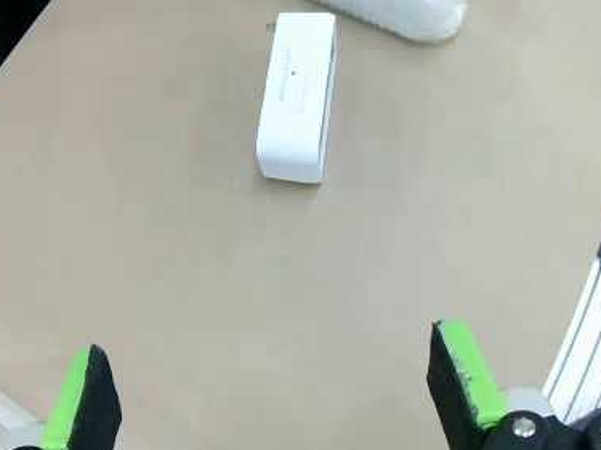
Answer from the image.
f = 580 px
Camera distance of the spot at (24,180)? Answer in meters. 0.497 m
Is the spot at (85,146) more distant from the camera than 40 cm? yes
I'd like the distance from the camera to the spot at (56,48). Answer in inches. 21.1 in
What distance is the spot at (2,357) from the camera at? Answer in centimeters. 45.3 cm
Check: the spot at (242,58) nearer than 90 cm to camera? yes
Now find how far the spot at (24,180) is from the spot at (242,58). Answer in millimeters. 236 mm
